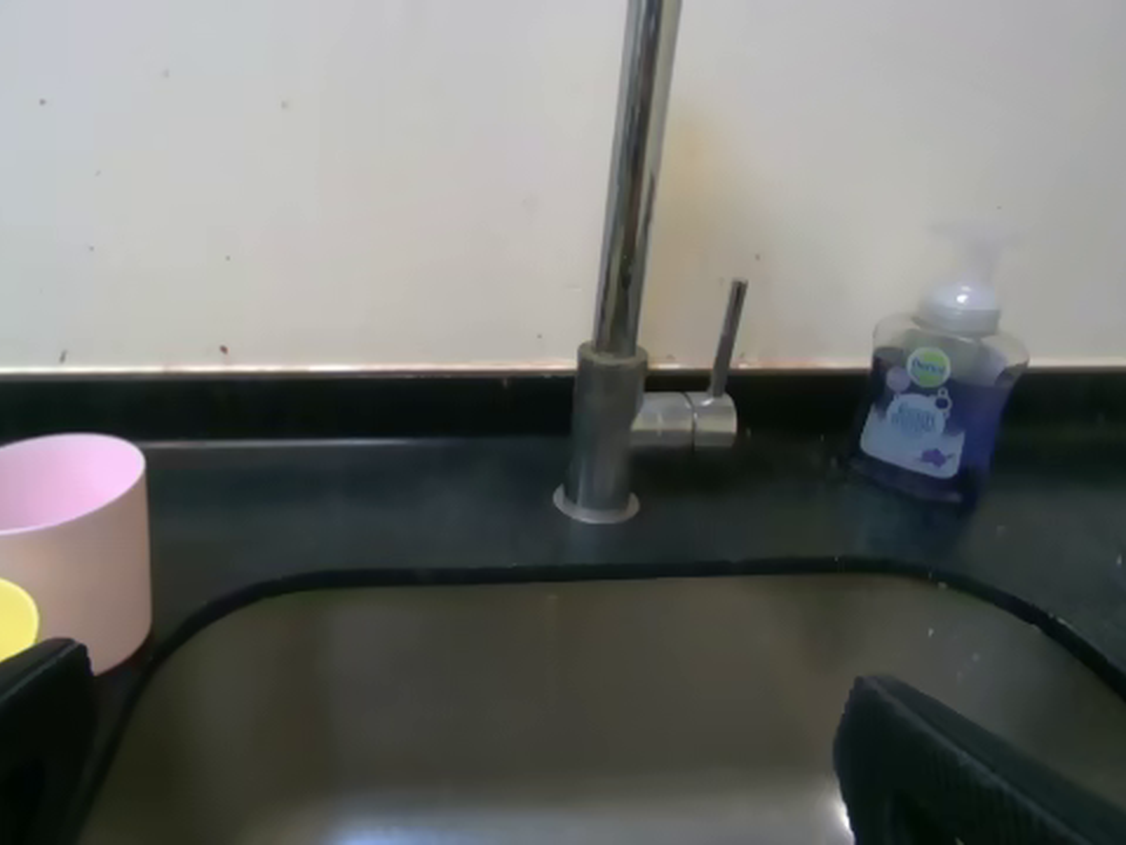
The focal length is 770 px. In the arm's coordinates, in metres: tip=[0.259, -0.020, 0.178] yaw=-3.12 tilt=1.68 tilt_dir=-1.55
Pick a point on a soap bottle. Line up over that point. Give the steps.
Soap bottle: pixel (939, 386)
Where the gripper would land: below the picture
Offset right in the picture: about 0.230 m
Offset up in the picture: about 0.321 m
Picture right, in the arm's axes = (cos(yaw), sin(yaw)) = (cos(-3.12), sin(-3.12)) = (-1.000, -0.022)
Picture up, in the arm's axes = (-sin(yaw), cos(yaw)) = (0.022, -1.000)
Move = offset right * picture right + offset up * picture up = 0.230 * (-1.000, -0.022) + 0.321 * (0.022, -1.000) = (-0.223, -0.326) m
Goal = tip + move = (0.259, -0.020) + (-0.223, -0.326) = (0.036, -0.346) m
Distance to move = sqrt((-0.223)^2 + (-0.326)^2) = 0.395 m
Lined up already (within 0.02 m)? 0.395 >= 0.02, so no
